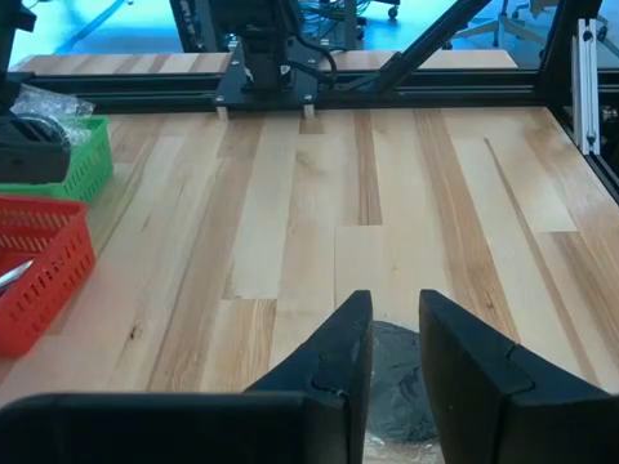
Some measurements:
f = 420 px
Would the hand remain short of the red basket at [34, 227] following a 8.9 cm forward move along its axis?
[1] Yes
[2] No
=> 1
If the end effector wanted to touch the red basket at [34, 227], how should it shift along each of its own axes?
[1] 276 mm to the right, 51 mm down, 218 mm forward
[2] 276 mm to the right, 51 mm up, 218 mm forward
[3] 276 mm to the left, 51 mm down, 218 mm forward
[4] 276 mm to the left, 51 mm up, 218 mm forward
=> 3
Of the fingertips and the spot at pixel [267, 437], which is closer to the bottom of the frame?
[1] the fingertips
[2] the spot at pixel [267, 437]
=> 2
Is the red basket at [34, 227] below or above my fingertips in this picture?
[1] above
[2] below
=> 1
